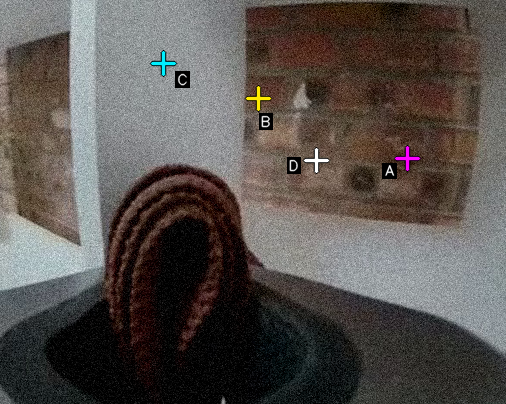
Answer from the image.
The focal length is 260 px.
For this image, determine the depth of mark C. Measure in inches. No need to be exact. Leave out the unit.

4

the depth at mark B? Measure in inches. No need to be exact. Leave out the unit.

14

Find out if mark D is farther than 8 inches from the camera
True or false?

True.

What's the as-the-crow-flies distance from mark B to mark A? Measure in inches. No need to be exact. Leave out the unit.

9

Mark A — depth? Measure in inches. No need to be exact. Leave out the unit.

14

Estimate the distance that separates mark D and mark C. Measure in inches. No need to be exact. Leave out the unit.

12

